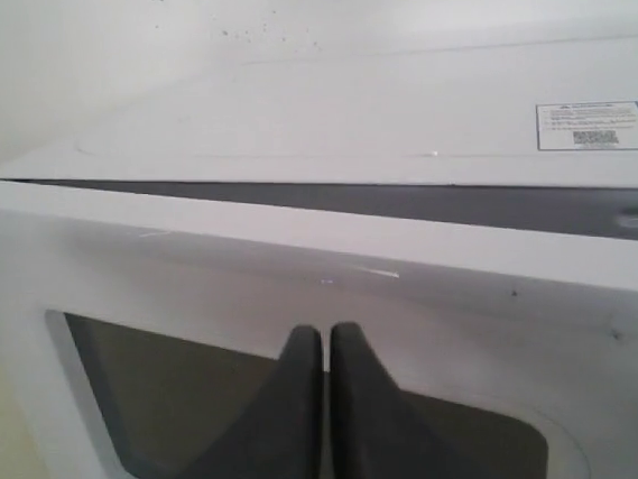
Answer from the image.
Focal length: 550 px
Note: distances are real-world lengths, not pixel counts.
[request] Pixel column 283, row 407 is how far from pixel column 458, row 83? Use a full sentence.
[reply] Between pixel column 458, row 83 and pixel column 283, row 407, the distance is 11.7 inches.
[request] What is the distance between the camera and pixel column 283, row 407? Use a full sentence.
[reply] The depth of pixel column 283, row 407 is 3.3 inches.
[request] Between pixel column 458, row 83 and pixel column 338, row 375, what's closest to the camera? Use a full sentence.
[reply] Between pixel column 458, row 83 and pixel column 338, row 375, the one that comes first in depth is pixel column 338, row 375.
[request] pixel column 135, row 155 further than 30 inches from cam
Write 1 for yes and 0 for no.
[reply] 0
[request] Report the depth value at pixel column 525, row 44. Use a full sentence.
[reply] The image puts pixel column 525, row 44 at a depth of 16.8 inches.
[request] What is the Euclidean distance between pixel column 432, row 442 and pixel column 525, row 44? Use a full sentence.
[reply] The distance separating pixel column 432, row 442 and pixel column 525, row 44 is roughly 16.6 inches.
